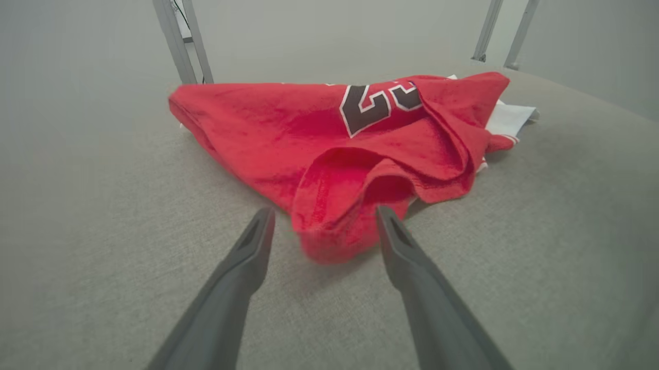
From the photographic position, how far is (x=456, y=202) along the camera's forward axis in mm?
196

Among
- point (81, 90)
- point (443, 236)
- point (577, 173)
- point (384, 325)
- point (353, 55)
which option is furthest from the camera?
point (353, 55)

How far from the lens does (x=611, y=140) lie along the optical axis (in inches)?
10.63

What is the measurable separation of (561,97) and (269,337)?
478mm

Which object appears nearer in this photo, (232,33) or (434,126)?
(434,126)

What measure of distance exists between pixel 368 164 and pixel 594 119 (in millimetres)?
346

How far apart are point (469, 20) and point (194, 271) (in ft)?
3.704

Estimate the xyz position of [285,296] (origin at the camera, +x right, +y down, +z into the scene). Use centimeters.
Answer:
(-2.4, 5.6, 14.0)

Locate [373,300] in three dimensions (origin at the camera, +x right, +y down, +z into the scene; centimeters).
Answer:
(2.5, 5.9, 14.1)

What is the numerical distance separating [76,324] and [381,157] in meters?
0.192

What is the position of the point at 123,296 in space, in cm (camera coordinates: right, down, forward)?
(-11.2, 5.5, 13.4)

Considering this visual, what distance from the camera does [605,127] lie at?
289mm

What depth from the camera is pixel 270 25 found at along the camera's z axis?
58.1 cm

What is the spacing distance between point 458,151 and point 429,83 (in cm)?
7.4

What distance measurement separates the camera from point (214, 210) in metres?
0.179

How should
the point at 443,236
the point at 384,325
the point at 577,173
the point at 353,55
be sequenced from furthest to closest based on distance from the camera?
the point at 353,55, the point at 577,173, the point at 443,236, the point at 384,325

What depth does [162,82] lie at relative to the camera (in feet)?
1.752

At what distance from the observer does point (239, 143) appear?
0.184 m

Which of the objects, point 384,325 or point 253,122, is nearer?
point 384,325

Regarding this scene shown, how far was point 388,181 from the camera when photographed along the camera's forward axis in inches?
6.04

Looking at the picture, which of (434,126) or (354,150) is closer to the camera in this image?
(354,150)

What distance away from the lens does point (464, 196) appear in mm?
201

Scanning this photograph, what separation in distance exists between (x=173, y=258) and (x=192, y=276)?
0.062 ft
